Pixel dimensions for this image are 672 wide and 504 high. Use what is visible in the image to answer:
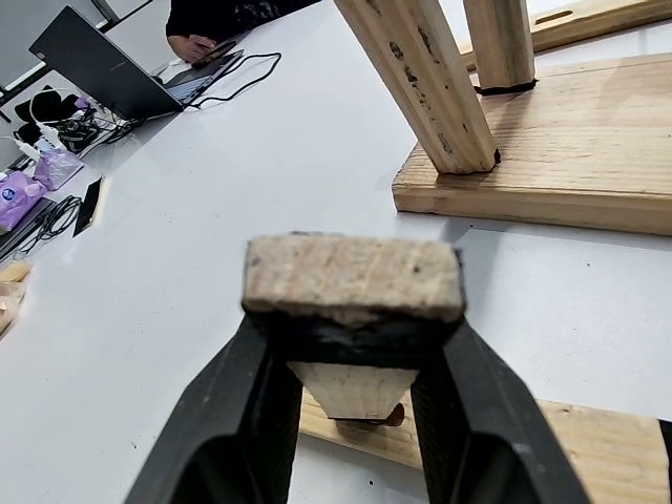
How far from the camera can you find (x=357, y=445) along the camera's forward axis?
0.141 meters

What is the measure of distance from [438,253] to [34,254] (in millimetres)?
751

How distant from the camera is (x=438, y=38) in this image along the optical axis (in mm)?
149

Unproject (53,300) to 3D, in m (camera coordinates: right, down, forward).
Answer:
(-0.380, 0.038, 0.413)

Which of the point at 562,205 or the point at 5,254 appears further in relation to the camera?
the point at 5,254

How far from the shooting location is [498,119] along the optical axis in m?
0.235

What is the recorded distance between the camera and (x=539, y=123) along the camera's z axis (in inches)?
8.54

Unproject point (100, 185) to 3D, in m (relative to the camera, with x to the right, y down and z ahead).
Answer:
(-0.498, -0.176, 0.650)

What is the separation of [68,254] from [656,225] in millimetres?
666

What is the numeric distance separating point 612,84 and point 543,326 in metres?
0.181

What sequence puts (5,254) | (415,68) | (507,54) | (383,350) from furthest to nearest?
(5,254) → (507,54) → (415,68) → (383,350)

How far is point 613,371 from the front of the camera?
13.8 cm

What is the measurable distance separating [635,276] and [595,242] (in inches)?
1.02

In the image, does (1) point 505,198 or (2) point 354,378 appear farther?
(1) point 505,198

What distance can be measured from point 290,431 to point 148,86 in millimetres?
885

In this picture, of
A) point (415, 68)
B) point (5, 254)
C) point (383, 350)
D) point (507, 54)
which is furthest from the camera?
point (5, 254)

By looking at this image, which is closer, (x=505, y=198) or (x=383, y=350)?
(x=383, y=350)

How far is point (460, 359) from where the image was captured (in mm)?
64

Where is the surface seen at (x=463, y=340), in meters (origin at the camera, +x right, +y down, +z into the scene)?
(0.025, 0.015, 0.068)

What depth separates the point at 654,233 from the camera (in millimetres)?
160

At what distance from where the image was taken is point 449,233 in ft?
0.712

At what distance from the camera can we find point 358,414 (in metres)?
0.114
